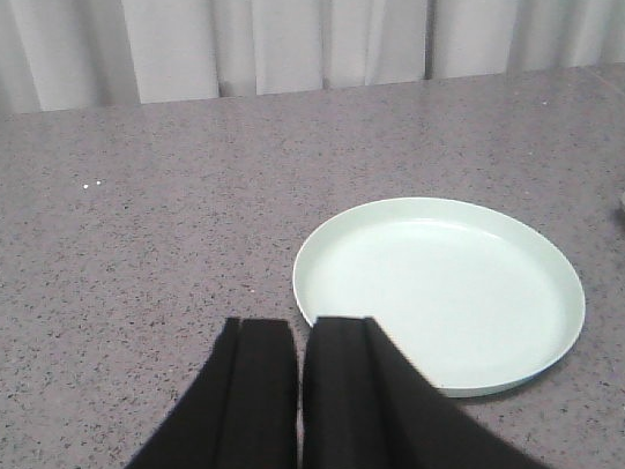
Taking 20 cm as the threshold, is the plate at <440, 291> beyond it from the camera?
yes
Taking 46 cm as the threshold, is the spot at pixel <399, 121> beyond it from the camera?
yes
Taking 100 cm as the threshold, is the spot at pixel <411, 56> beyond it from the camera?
no
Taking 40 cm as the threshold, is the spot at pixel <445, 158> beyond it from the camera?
yes
